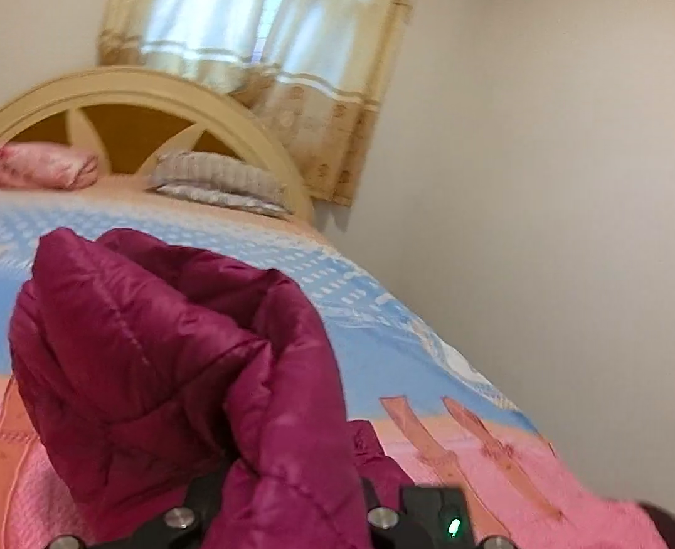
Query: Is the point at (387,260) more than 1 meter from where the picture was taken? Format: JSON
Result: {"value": true}
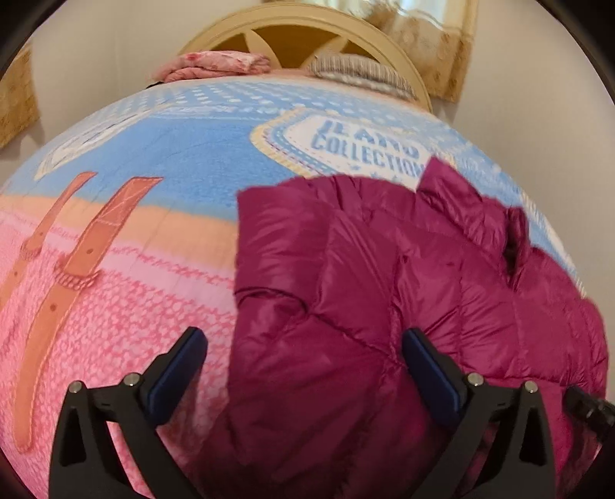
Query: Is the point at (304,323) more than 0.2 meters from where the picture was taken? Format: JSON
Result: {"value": false}
